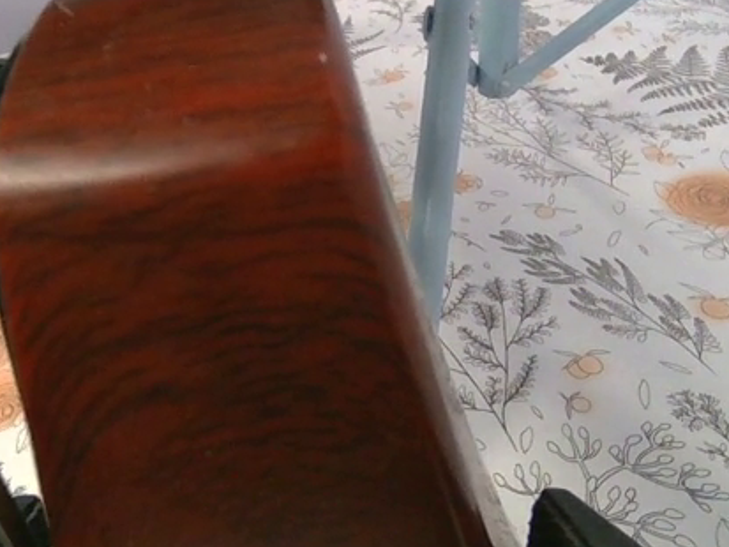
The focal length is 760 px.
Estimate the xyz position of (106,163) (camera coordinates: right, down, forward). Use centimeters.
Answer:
(-2.1, -0.9, 6.0)

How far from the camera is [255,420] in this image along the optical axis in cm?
6.7

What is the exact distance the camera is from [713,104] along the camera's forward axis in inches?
17.19

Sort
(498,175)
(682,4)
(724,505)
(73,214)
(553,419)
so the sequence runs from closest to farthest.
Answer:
(73,214) < (724,505) < (553,419) < (498,175) < (682,4)

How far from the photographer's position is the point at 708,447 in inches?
10.37

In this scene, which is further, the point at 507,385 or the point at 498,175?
the point at 498,175

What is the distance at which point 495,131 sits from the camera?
432 mm

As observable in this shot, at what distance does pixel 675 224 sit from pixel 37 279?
1.111ft

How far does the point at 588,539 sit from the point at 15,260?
0.063 m

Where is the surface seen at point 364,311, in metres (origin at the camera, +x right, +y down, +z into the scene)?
(0.000, 0.003, 0.067)

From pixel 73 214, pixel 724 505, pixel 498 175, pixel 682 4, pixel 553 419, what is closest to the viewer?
pixel 73 214

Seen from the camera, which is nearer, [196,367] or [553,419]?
[196,367]

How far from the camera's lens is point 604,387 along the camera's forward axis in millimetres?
285

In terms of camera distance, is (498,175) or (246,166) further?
(498,175)

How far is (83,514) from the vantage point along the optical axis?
0.067 meters

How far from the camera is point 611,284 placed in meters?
0.328

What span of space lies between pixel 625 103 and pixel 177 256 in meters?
0.428

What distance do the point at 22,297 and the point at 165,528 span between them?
0.025 meters

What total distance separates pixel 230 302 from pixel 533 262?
0.958 feet

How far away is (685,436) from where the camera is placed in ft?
0.876

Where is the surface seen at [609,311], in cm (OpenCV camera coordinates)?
(9.7, 1.5, 31.6)

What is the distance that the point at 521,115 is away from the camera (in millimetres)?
445

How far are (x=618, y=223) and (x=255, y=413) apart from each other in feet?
1.051
